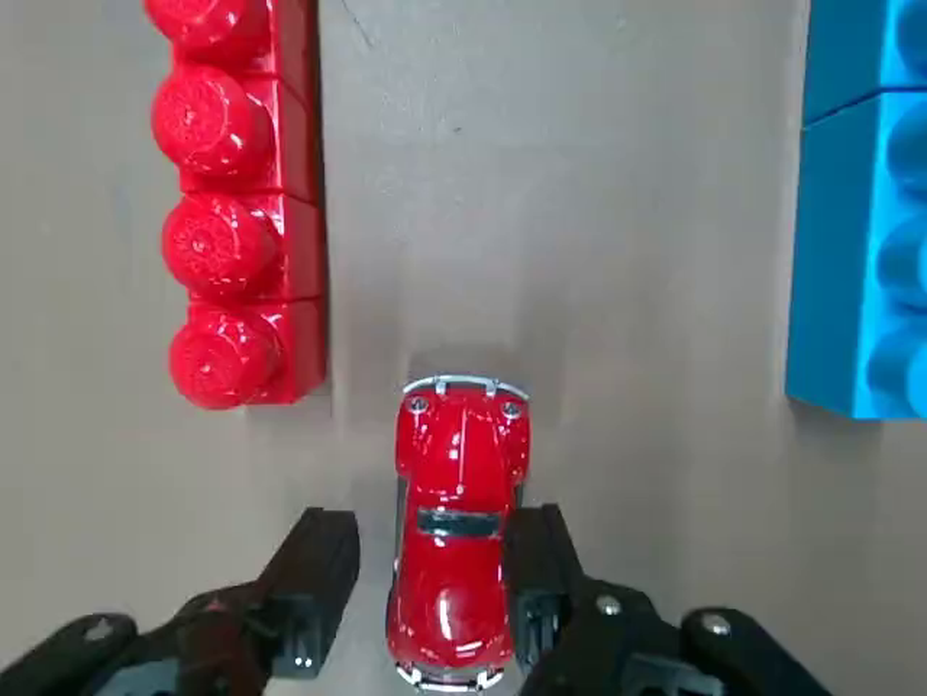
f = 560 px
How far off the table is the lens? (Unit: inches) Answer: approx. 7.9 in
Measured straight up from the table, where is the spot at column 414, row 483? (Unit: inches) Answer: approx. 1.2 in
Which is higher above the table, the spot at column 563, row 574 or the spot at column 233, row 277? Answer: the spot at column 563, row 574
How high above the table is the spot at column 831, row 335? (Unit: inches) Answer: approx. 0.9 in
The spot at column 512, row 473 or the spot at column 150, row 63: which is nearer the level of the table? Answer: the spot at column 150, row 63
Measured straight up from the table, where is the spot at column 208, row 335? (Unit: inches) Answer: approx. 2.1 in
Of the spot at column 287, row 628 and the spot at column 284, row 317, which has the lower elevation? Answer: the spot at column 284, row 317
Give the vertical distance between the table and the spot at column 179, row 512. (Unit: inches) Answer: approx. 0.0 in
